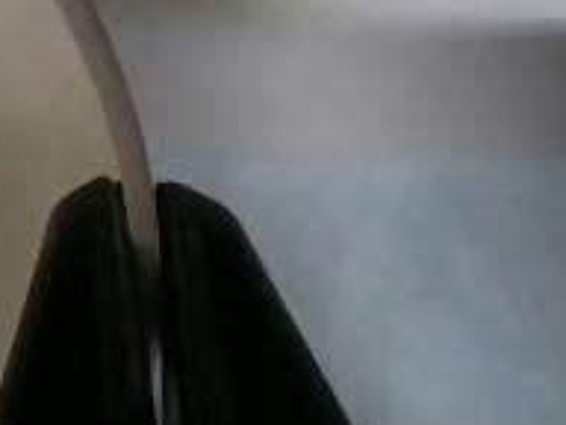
### Tell me how far into the scene the point at (423, 237) sits, measured from the camera. Reply in plain English.
Judging by eye, the point at (423, 237) is 618 mm from the camera.

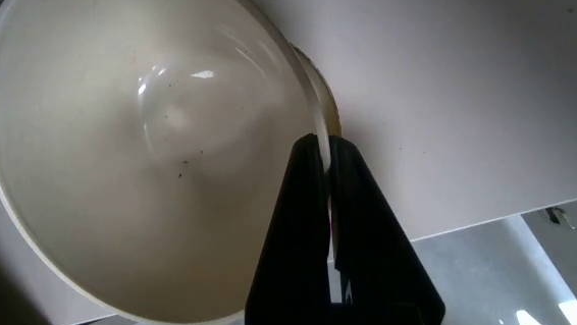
### Tell me how far into the scene the point at (417, 202) sits, measured from the camera. Reply in plain English.
Judging by eye, the point at (417, 202) is 189 mm from the camera.

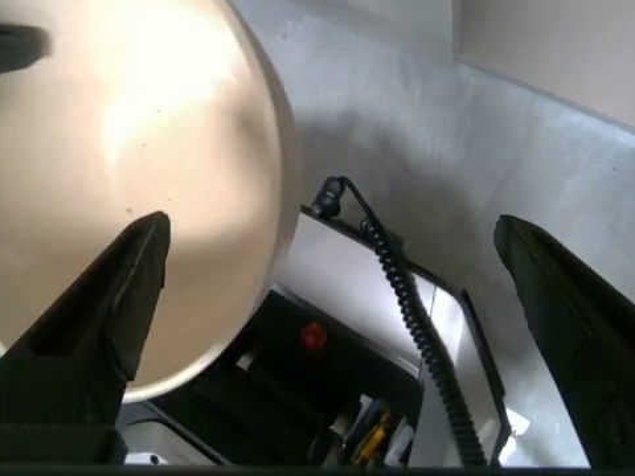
### Tell me how far into the scene the point at (535, 154) sits, measured from the camera. Reply in plain English.
Judging by eye, the point at (535, 154) is 614 mm from the camera.

